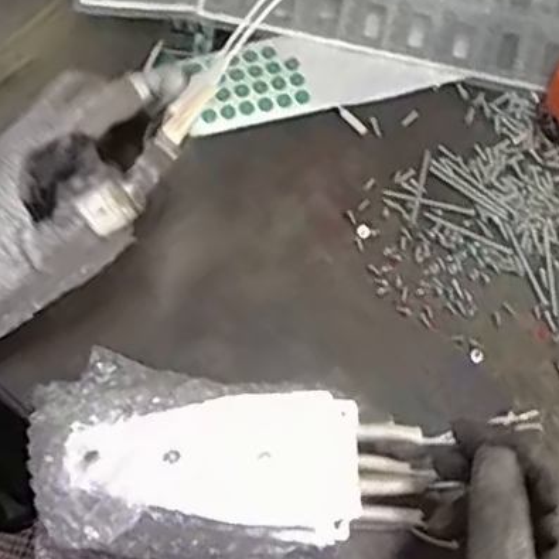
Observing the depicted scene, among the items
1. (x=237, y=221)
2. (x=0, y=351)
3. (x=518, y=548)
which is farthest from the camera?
(x=237, y=221)

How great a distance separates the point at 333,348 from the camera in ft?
1.622

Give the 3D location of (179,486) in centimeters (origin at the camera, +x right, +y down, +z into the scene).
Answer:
(-4.9, 10.0, 39.0)

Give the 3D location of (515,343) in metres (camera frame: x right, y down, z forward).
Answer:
(0.147, 0.039, 0.491)

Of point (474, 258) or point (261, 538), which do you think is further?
point (474, 258)

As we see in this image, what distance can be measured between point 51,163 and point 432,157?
264 millimetres

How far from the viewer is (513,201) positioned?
1.734 ft

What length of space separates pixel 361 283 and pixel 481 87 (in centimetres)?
17.3

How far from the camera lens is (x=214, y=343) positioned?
0.496 meters

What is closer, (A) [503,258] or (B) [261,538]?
(B) [261,538]

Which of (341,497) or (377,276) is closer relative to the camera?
(341,497)

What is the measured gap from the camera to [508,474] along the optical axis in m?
0.327

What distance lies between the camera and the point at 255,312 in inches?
19.93

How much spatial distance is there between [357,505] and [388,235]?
0.614 ft

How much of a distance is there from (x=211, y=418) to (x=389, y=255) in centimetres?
17.2

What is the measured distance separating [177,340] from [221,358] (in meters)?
0.029

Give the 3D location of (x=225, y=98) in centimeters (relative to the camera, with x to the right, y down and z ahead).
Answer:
(-3.5, -12.1, 54.8)

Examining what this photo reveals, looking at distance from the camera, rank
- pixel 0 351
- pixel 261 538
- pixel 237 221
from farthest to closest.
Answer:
pixel 237 221 → pixel 0 351 → pixel 261 538

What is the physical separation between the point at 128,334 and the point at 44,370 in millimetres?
52

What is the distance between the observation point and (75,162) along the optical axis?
38.5cm

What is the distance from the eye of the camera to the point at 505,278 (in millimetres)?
508

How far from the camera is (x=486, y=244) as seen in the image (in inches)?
20.38

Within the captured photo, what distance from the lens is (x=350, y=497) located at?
403 mm
